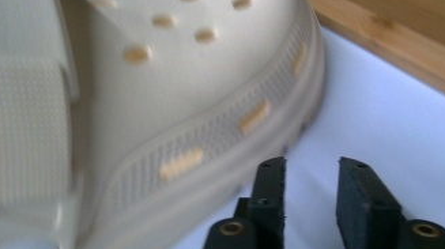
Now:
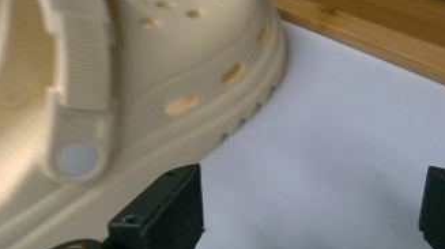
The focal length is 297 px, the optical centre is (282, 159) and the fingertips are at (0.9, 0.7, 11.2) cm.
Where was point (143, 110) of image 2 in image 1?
[127, 178]
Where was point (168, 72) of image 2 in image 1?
[161, 126]
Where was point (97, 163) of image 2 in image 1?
out of view
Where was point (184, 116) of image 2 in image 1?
[184, 176]
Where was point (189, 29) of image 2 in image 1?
[196, 61]
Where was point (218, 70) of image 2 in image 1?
[234, 115]
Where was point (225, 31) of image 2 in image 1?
[247, 62]
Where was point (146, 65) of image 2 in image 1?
[130, 119]
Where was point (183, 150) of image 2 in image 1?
[183, 213]
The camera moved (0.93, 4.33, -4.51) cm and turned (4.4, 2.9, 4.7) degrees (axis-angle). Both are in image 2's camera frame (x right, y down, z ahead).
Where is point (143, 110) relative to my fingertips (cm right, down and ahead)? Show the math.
Same point in image 1: (127, 178)
Lens distortion: small
With the camera's turn undone = (127, 178) rotated by (-4.4, -2.9, -4.7) degrees = (109, 216)
Shift in y = 216 - 110 = 106 px
Pixels from centre = 216 - 159 = 57 px
Depth = (focal length * move down - pixels from centre * move ahead) / shift = (297 * 4.33 - 57 * (-4.51)) / 106 = (1286.01 - (-257.07)) / 106 = 1543.08 / 106 = 14.6 cm
Right of the camera = (x - centre x) * depth / focal length = (143 - 282) * 14.6 / 297 = -6.8 cm
Down from the camera = (y - centre y) * depth / focal length = (110 - 159) * 14.6 / 297 = -2.4 cm
Offset = (right, down, depth) - fingertips = (-6.8, -2.4, 14.6) - (0.9, 0.7, 11.2) = (-7.7, -3.1, 3.4) cm
Would closing now pinch that exact spot? no
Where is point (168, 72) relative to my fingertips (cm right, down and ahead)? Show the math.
Same point in image 1: (161, 126)
Lens distortion: small
With the camera's turn undone = (161, 126) rotated by (-4.4, -2.9, -4.7) degrees = (142, 159)
Shift in y = 159 - 72 = 87 px
Pixels from centre = 159 - 159 = 0 px
Depth = (focal length * move down - pixels from centre * move ahead) / shift = (297 * 4.33 - 0 * (-4.51)) / 87 = (1286.01 - 0) / 87 = 1286.01 / 87 = 14.8 cm
Right of the camera = (x - centre x) * depth / focal length = (168 - 282) * 14.8 / 297 = -5.7 cm
Down from the camera = (y - centre y) * depth / focal length = (72 - 159) * 14.8 / 297 = -4.3 cm
Offset = (right, down, depth) - fingertips = (-5.7, -4.3, 14.8) - (0.9, 0.7, 11.2) = (-6.6, -5.0, 3.6) cm
Would closing now pinch that exact spot? no
